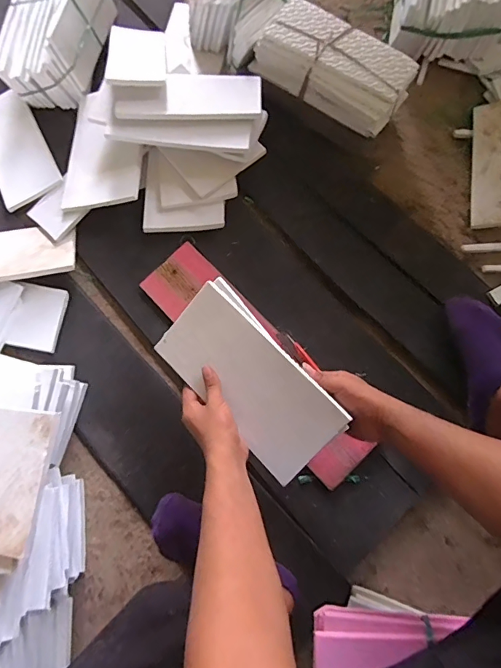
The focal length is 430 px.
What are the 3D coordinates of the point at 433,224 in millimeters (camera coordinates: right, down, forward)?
(348, -209, 803)

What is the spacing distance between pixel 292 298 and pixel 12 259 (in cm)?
51.7

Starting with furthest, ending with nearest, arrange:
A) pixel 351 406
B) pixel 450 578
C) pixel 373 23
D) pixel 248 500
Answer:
pixel 373 23, pixel 450 578, pixel 351 406, pixel 248 500

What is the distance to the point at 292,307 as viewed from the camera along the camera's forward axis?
2.584 ft

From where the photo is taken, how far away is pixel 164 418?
735 millimetres

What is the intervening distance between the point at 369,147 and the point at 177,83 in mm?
395

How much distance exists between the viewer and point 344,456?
2.310ft

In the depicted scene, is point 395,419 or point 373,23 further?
point 373,23

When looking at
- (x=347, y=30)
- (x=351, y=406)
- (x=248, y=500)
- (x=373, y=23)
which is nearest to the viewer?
(x=248, y=500)

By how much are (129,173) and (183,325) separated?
342mm

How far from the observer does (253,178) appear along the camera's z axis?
0.811 metres

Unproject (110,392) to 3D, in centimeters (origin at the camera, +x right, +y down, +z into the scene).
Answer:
(-23.6, 9.6, 73.4)

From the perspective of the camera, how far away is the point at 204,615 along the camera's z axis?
39.8cm

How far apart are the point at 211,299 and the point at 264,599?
0.361 meters

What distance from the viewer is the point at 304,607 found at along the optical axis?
0.664 metres

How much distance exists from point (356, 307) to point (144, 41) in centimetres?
72.2

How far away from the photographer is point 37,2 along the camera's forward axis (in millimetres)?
827

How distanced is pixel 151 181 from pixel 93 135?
138 millimetres

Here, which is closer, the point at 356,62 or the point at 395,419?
the point at 395,419

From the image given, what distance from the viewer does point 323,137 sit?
0.813 m

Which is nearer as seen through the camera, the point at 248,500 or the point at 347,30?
the point at 248,500

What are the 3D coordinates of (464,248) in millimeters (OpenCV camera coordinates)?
(399, -160, 791)

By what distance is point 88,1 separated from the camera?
2.780 ft
